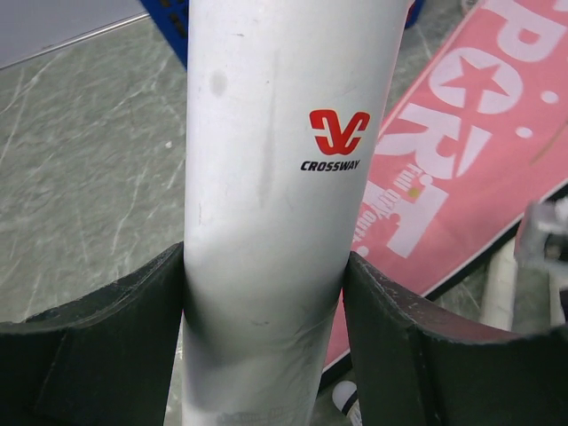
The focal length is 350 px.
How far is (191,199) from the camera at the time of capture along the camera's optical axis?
0.109 meters

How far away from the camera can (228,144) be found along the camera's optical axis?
0.094 meters

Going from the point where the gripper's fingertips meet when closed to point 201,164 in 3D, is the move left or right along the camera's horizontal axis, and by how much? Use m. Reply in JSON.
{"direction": "left", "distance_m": 0.018}

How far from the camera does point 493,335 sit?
6.5 cm

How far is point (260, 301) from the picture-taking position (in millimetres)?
110

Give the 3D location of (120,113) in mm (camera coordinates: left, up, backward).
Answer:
(240, 151, -509)

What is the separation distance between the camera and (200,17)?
0.293 ft

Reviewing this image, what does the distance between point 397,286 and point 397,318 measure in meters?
0.024

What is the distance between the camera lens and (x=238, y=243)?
104 millimetres

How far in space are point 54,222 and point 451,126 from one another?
503 millimetres

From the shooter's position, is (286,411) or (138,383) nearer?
(138,383)

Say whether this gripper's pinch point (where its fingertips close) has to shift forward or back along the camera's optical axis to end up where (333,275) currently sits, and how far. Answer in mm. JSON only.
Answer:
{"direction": "back", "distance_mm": 30}

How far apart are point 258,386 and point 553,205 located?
155mm

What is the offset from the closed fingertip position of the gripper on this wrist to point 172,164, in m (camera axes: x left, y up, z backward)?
(0.140, 0.085, -0.311)

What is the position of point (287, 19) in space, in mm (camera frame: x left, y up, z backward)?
(-1, 46, -81)

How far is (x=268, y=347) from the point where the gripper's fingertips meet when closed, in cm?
4.1

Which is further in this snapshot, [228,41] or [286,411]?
[286,411]

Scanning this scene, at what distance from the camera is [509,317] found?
32.0 cm

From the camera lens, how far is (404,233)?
1.184ft

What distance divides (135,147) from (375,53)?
0.454 metres

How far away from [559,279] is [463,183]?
126 millimetres

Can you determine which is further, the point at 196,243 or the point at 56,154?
the point at 56,154

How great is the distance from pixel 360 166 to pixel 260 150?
0.107 feet

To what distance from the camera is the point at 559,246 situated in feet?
0.507

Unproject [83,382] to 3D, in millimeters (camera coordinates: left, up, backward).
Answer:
(38, -32, -66)

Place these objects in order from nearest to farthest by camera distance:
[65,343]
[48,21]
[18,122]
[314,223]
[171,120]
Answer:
[65,343] < [314,223] < [171,120] < [18,122] < [48,21]

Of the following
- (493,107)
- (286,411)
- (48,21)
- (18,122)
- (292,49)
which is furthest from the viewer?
(48,21)
